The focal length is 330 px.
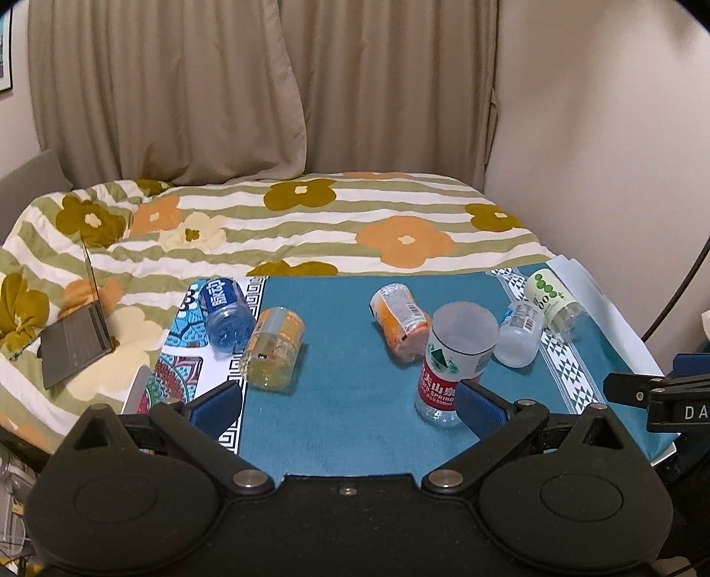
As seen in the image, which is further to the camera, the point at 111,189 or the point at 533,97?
the point at 111,189

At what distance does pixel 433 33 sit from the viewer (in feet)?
3.326

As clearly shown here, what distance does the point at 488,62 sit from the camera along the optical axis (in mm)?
1068

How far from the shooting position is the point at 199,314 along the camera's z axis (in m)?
0.447

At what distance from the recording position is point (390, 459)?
30.0cm

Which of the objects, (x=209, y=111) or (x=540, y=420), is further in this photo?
(x=209, y=111)

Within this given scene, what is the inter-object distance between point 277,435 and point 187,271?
0.671 m

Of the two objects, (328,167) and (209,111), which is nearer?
(209,111)

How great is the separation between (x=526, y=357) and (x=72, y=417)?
82.2 cm

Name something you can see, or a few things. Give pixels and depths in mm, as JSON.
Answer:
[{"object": "open laptop", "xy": [80, 337], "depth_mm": 619}, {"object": "teal cloth", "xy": [337, 391], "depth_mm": 361}, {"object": "floral striped blanket", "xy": [311, 222], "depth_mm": 1004}, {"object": "red label", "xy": [448, 364], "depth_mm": 260}]

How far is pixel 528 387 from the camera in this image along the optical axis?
360mm

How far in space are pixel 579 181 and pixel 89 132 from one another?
2021mm

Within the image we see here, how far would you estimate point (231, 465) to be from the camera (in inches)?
2.54

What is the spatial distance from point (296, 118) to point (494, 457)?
4.397 ft

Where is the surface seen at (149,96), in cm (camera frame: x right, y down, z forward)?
(-86.4, -92.4, 102.6)

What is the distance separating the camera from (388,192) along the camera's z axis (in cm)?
116.4

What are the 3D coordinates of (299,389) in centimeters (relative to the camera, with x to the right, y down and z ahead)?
(-5.4, 9.0, 36.2)

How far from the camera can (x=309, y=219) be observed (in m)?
1.020
